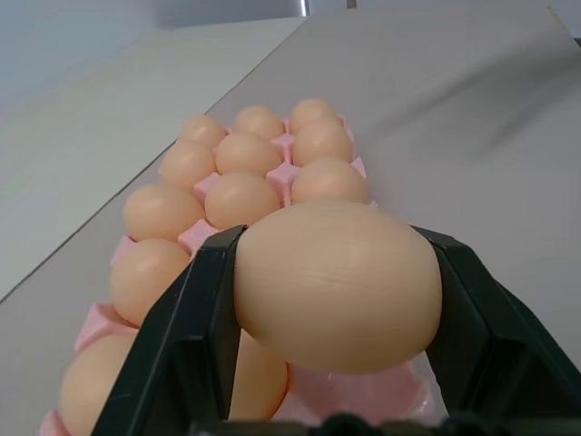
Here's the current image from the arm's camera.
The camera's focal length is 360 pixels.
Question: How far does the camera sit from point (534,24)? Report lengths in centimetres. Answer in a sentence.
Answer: From where the picture was taken, point (534,24) is about 43.4 centimetres away.

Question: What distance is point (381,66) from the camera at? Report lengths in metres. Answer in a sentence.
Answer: Looking through the camera, point (381,66) is about 0.416 metres away.

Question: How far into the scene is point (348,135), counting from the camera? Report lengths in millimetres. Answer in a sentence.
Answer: From where the picture was taken, point (348,135) is about 229 millimetres away.

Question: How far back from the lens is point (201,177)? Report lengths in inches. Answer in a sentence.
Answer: The depth of point (201,177) is 8.6 inches.

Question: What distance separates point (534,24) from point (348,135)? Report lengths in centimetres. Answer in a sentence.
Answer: The estimated distance from point (348,135) to point (534,24) is 38.2 centimetres.

